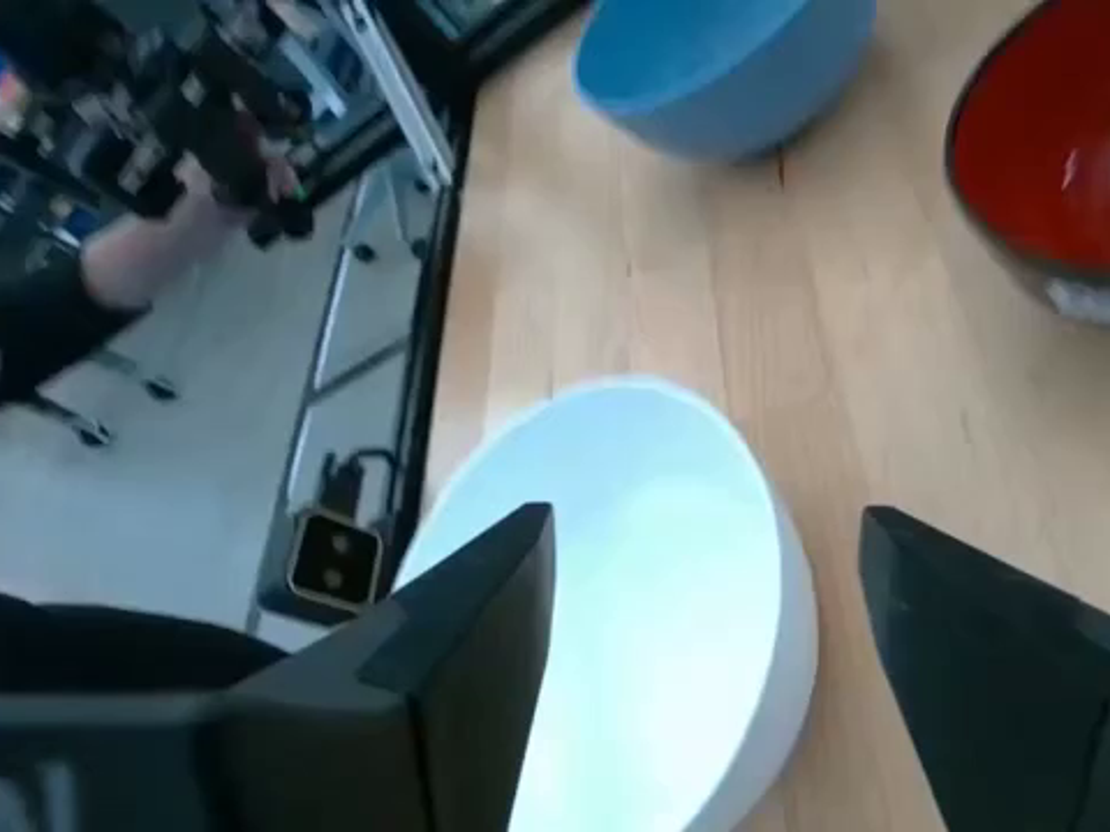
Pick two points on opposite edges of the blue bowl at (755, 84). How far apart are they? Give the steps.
Physical size ~ 13.1 cm
Opposite edges: (576, 79), (847, 79)
Apparent size = 847 - 576 = 271 px
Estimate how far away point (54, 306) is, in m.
0.53
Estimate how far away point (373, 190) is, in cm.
66.0
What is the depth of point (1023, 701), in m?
0.07
